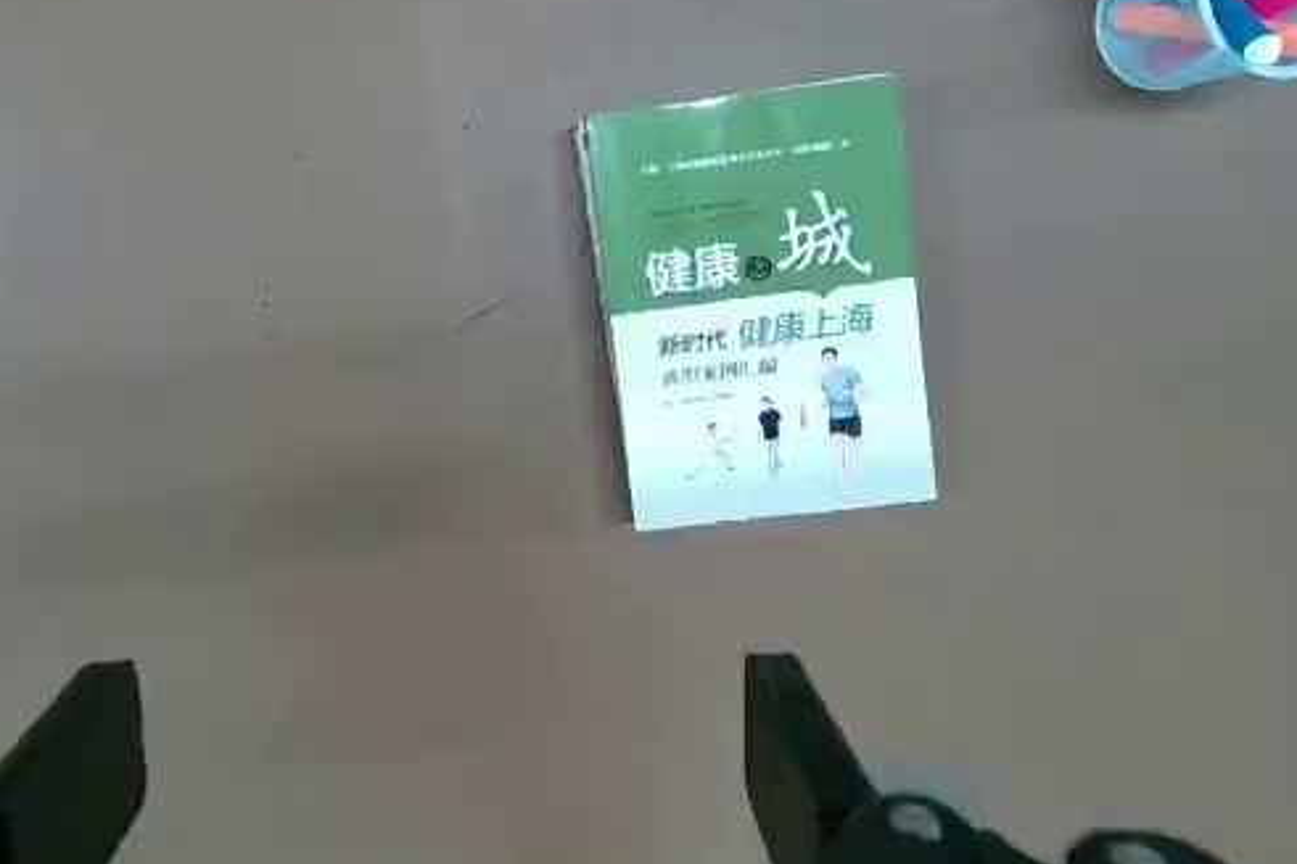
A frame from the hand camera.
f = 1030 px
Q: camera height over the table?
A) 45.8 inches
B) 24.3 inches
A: B) 24.3 inches
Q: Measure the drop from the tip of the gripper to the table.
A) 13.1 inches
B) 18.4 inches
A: B) 18.4 inches
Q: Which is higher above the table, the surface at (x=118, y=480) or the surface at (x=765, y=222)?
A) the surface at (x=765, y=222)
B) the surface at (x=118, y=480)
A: A) the surface at (x=765, y=222)
